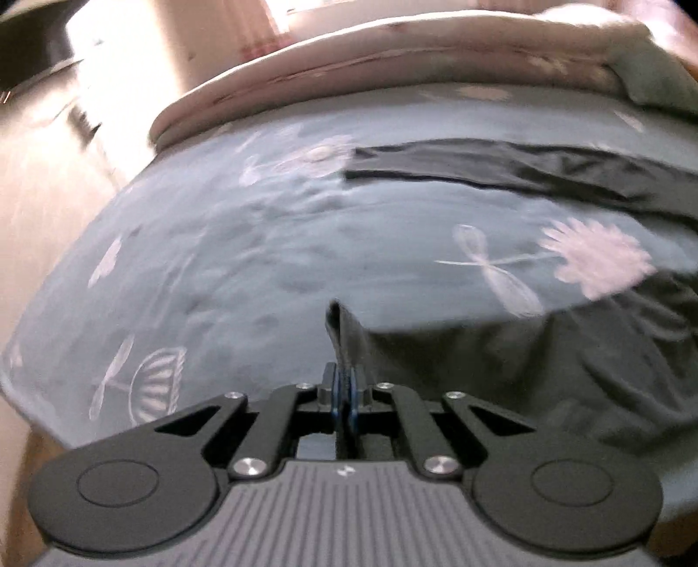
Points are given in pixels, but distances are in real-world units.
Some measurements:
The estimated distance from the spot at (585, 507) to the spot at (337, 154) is 49.4 centimetres.
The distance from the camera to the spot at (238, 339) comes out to 27.3 centimetres.
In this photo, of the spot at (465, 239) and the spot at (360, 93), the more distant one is the spot at (360, 93).
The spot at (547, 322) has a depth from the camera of 21.4 centimetres.
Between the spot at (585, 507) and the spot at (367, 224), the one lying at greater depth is the spot at (367, 224).
